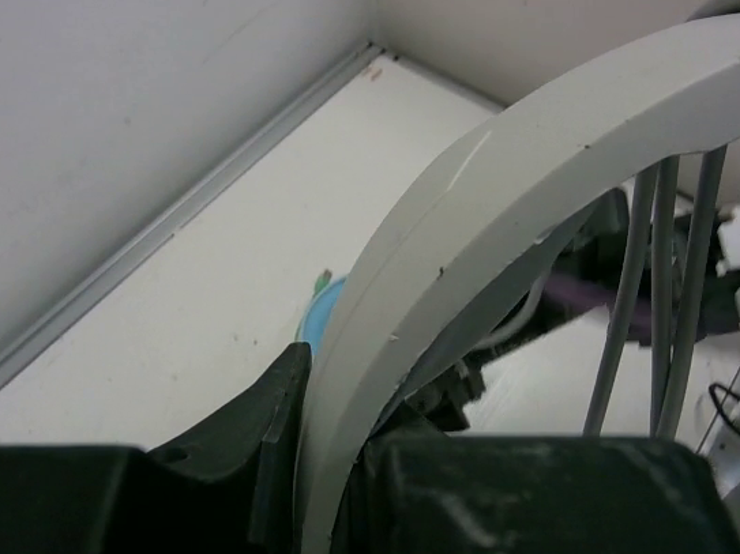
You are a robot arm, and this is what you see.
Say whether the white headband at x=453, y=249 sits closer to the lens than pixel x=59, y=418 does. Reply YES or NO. YES.
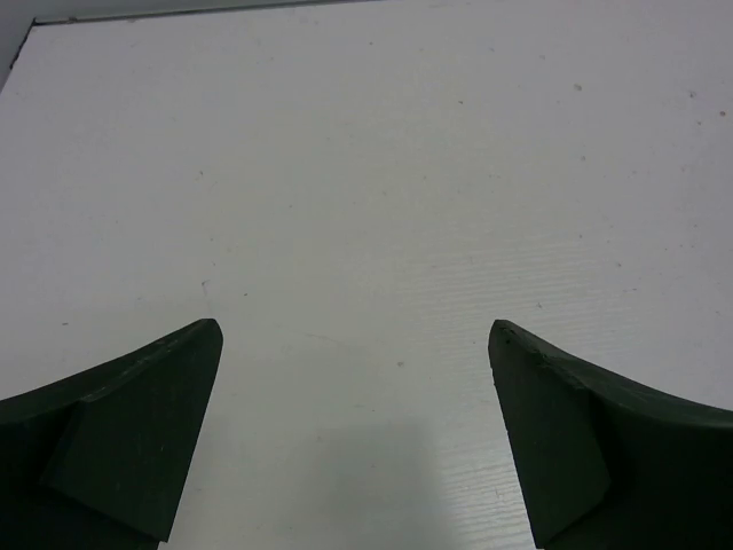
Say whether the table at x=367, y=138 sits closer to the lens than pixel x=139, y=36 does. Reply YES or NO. YES.
